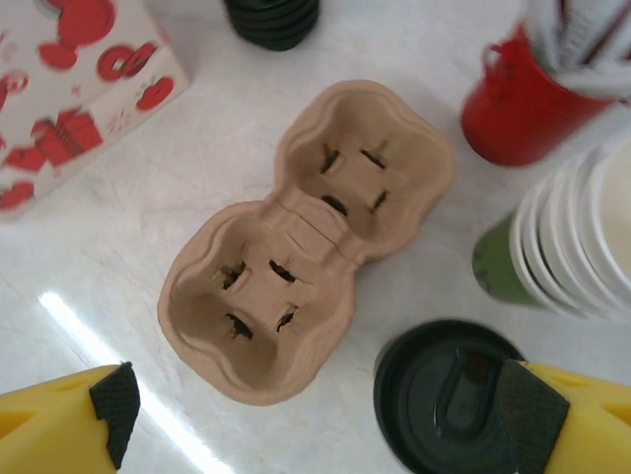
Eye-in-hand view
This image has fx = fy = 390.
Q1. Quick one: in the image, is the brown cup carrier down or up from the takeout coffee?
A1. up

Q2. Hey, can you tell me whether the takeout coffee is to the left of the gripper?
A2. no

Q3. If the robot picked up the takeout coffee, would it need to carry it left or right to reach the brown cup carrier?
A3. left

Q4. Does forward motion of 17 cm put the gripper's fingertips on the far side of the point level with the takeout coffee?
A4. yes

